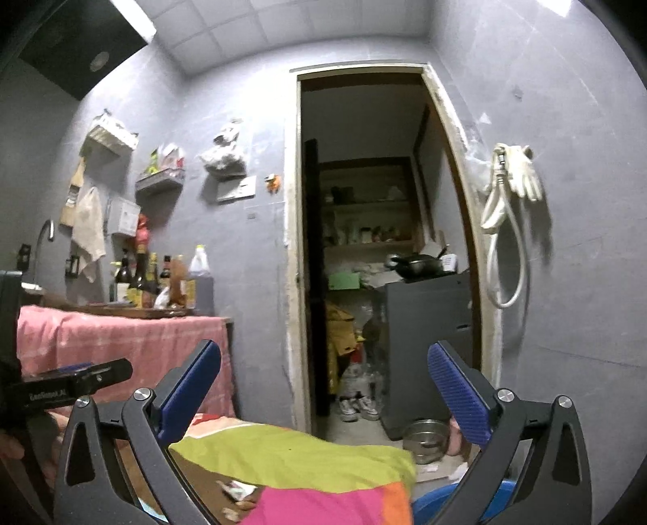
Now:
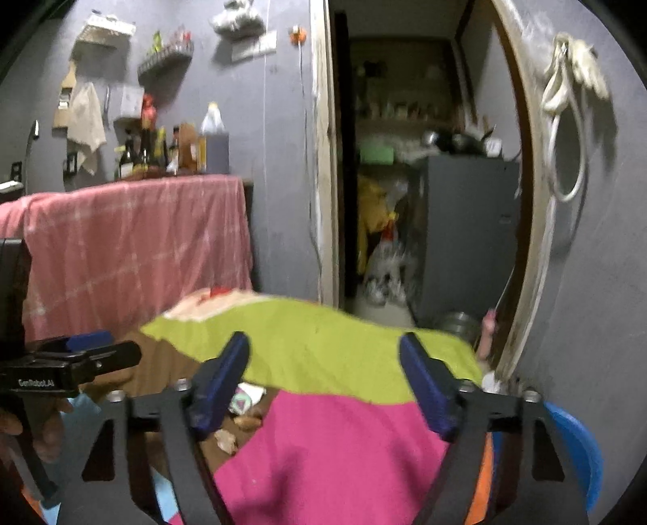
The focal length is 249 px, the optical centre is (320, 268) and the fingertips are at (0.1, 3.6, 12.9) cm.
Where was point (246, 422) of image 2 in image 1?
[244, 505]
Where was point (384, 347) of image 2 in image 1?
[339, 459]
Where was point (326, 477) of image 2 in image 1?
out of view
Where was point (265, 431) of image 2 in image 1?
[258, 510]
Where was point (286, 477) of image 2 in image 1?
out of view
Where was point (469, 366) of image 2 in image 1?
[405, 466]
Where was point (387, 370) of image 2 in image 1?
[342, 474]
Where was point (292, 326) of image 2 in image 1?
[271, 443]
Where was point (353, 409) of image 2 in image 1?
[319, 499]
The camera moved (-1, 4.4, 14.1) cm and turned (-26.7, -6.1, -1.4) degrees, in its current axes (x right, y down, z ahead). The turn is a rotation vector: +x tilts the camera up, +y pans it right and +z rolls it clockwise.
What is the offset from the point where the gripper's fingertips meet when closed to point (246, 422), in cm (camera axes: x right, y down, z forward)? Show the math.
In image 1: (244, 505)
Lens distortion: too large to triangulate
Estimated depth ~ 18.4 cm
Right of the camera ~ -6.6 cm
Down from the camera ~ 13.7 cm
From the fingertips = (right, down, depth) - fingertips = (-6.6, 13.7, 18.4) - (0.1, 3.6, 12.9) = (-6.7, 10.1, 5.5) cm
Would the fingertips close on that exact spot? no
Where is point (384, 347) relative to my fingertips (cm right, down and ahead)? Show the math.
In image 1: (339, 459)
Lens distortion: too large to triangulate
Estimated depth ~ 27.6 cm
Right of the camera ~ 7.5 cm
Down from the camera ~ 9.2 cm
From the fingertips = (right, down, depth) - fingertips = (7.5, 9.2, 27.6) - (0.1, 3.6, 12.9) = (7.4, 5.6, 14.7) cm
Would the fingertips close on that exact spot? no
